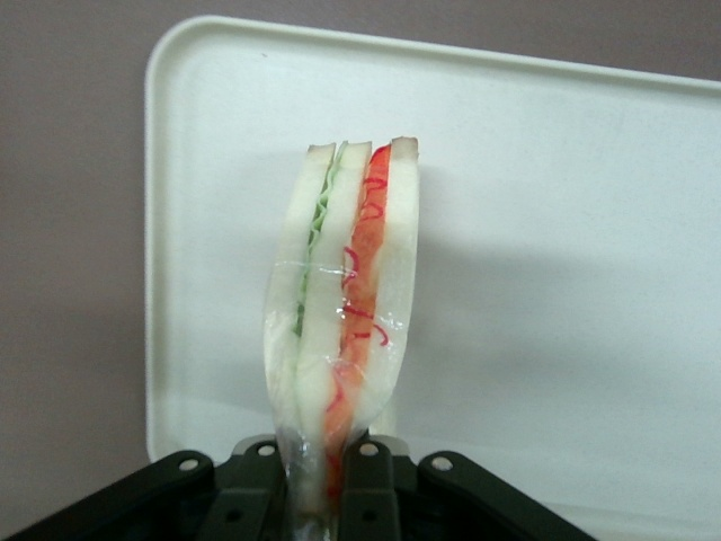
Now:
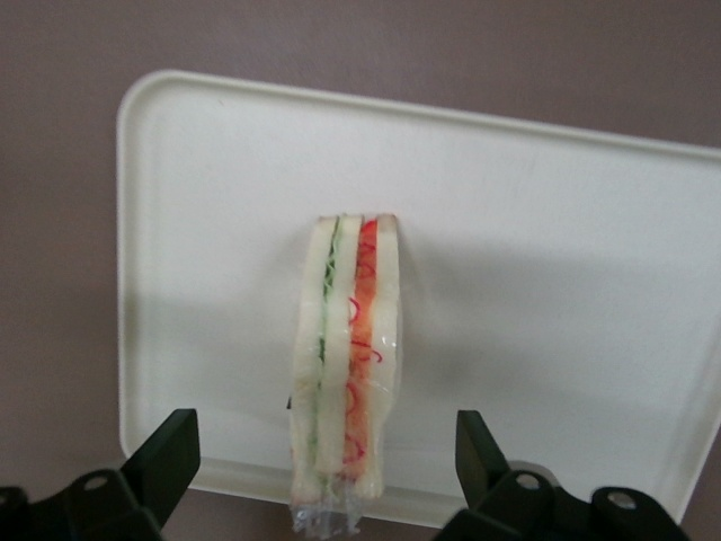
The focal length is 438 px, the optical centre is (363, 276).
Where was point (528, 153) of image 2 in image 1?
[617, 108]
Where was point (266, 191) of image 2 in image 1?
hidden
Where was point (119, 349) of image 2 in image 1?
[146, 342]
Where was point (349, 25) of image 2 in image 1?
out of view
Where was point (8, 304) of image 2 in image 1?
[18, 294]
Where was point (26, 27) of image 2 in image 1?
out of view
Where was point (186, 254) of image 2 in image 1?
[223, 231]
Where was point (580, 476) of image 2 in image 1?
[663, 473]
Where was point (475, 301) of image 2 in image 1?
[551, 279]
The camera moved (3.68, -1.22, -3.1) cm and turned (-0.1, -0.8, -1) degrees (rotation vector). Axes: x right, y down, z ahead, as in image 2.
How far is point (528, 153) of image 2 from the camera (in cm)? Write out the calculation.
In image 1: (617, 108)
Lens distortion: small
Without the rotation = (617, 108) rotated by (0.1, 0.8, 1) degrees = (628, 110)
Parallax in x = 628 - 528 = 100 px
Pixels from centre = 628 - 363 = 265 px
Depth = (focal length · move right - pixels from centre · move ahead) / parallax = (438 · 3.68 - 265 · (-3.1)) / 100 = (1611.84 - (-821.5)) / 100 = 2433.34 / 100 = 24.3 cm
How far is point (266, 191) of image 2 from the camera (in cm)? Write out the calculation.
In image 1: hidden, so can't triangulate
Estimated depth ≈ 25.6 cm
